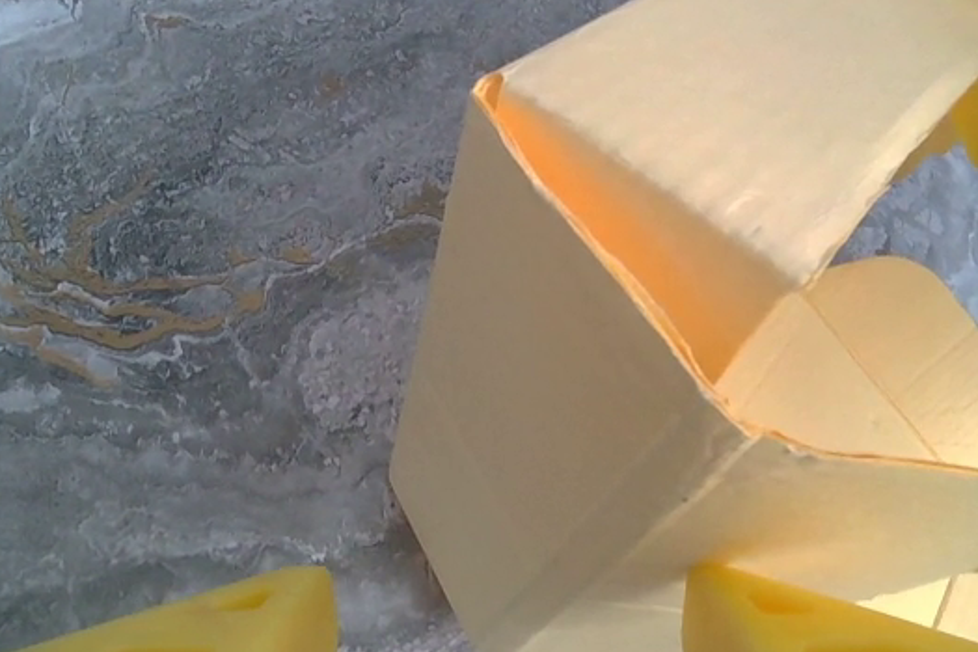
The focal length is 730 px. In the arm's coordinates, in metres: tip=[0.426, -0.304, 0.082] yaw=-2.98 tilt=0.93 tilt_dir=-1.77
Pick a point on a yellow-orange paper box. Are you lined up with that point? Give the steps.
Yellow-orange paper box: pixel (652, 392)
Where the gripper would land if lowered vertically: (375, 621)
Gap right in the picture ≈ -0.001 m
Gap up in the picture ≈ 0.018 m
Picture right, in the arm's axes = (cos(yaw), sin(yaw)) = (cos(-2.98), sin(-2.98)) = (-0.987, -0.161)
Picture up, in the arm's axes = (-sin(yaw), cos(yaw)) = (0.161, -0.987)
Move = gap right × picture right + gap up × picture up = -0.001 × (-0.987, -0.161) + 0.018 × (0.161, -0.987) = (0.004, -0.018) m
Goal = tip + move = (0.426, -0.304) + (0.004, -0.018) = (0.430, -0.322) m
Distance to move = √(0.004² + (-0.018)²) = 0.018 m
Lined up (within 0.02 m)? 0.018 < 0.02, so yes
